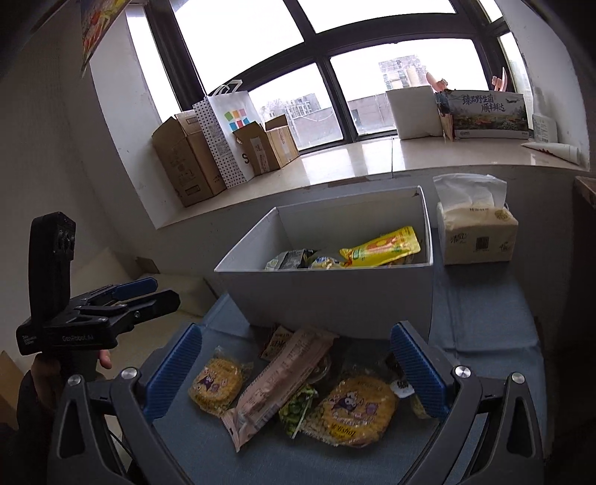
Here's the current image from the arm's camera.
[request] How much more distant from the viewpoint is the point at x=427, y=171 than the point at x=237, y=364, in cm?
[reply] 6.0 centimeters.
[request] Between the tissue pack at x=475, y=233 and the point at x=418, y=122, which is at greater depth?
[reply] The point at x=418, y=122.
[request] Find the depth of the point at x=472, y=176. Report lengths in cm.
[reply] 25.7 centimeters.
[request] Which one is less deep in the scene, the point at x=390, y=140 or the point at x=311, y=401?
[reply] The point at x=311, y=401.
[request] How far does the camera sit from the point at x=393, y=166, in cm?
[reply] 42.1 centimeters.
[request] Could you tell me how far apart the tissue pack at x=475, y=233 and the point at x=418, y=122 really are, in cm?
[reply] 52.9 centimeters.
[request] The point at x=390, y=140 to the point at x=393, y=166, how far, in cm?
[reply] 36.9 centimeters.
